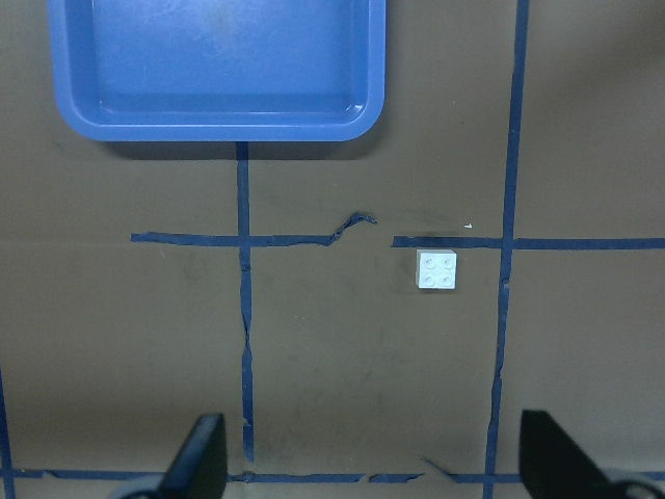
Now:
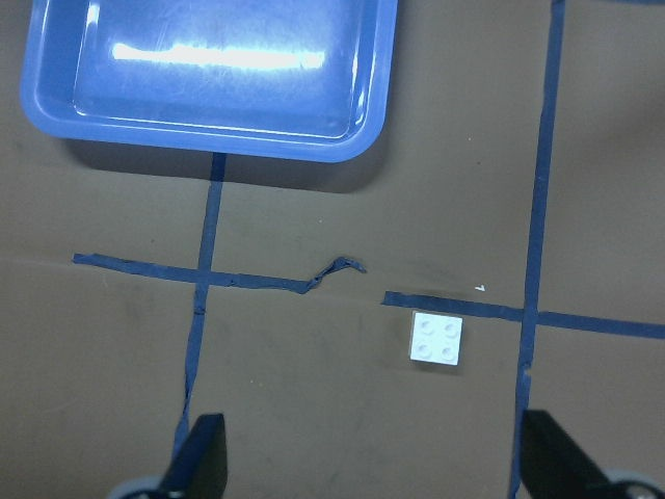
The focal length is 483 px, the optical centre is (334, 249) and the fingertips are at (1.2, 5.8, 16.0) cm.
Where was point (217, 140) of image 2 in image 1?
[241, 131]
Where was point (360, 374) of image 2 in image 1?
[379, 302]
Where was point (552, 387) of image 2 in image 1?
[526, 295]
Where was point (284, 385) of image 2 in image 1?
[321, 316]
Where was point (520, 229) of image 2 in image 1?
[497, 175]
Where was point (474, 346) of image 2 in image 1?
[465, 270]
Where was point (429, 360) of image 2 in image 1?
[433, 287]
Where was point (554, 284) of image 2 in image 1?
[525, 216]
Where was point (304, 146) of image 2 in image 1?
[317, 129]
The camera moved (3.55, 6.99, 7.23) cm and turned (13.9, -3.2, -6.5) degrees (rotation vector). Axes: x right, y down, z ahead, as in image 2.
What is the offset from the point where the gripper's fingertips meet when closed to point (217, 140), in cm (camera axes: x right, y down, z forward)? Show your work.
Same point in image 1: (241, 131)
Lens distortion: small
Corrected for the turn = (241, 131) rotated by (-13.9, 3.2, 6.5) degrees = (278, 243)
Shift in y = 243 - 140 = 103 px
Pixels from centre = 243 - 249 = -6 px
Depth = (focal length * move down - pixels from centre * move ahead) / shift = (483 * 6.99 - (-6) * 7.23) / 103 = (3376.17 - (-43.38)) / 103 = 3419.55 / 103 = 33.2 cm
Right of the camera = (x - centre x) * depth / focal length = (217 - 334) * 33.2 / 483 = -8.0 cm
Down from the camera = (y - centre y) * depth / focal length = (140 - 249) * 33.2 / 483 = -7.5 cm
From the fingertips = (right, down, depth) - fingertips = (-8.0, -7.5, 33.2) - (1.2, 5.8, 16.0) = (-9.2, -13.3, 17.2) cm
Would the fingertips close on that exact spot? no
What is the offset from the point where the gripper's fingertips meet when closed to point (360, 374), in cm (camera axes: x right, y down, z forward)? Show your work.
Same point in image 1: (379, 302)
Lens distortion: small
Corrected for the turn = (379, 302) rotated by (-13.9, 3.2, 6.5) degrees = (396, 434)
Shift in y = 434 - 374 = 60 px
Pixels from centre = 434 - 249 = 185 px
Depth = (focal length * move down - pixels from centre * move ahead) / shift = (483 * 6.99 - 185 * 7.23) / 60 = (3376.17 - 1337.55) / 60 = 2038.62 / 60 = 34.0 cm
Right of the camera = (x - centre x) * depth / focal length = (360 - 334) * 34.0 / 483 = 1.8 cm
Down from the camera = (y - centre y) * depth / focal length = (374 - 249) * 34.0 / 483 = 8.8 cm
From the fingertips = (right, down, depth) - fingertips = (1.8, 8.8, 34.0) - (1.2, 5.8, 16.0) = (0.6, 3.0, 18.0) cm
Would the fingertips close on that exact spot? no
